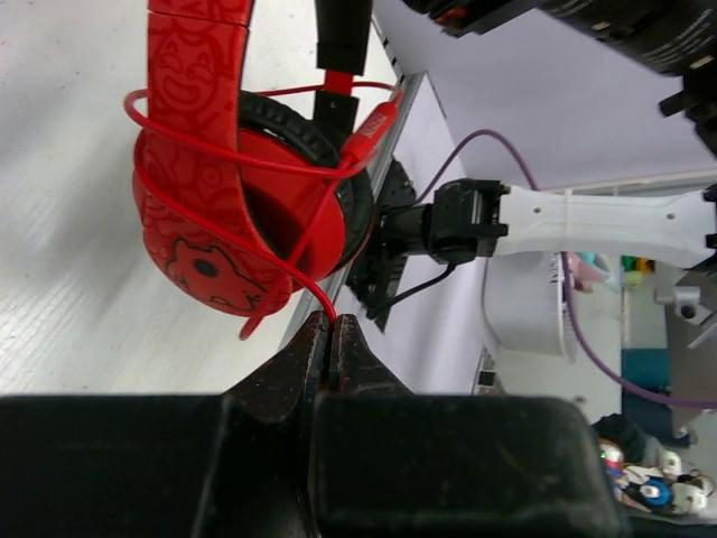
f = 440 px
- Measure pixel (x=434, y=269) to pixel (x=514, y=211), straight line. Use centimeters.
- approximately 25.9 centimeters
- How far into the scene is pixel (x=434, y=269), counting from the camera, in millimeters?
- approximately 705 millimeters
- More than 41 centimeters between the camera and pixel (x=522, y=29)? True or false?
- true
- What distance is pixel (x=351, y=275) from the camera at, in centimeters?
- approximately 49.3 centimeters
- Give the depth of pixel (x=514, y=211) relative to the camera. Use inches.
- approximately 17.9 inches
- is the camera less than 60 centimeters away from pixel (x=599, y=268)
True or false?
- false
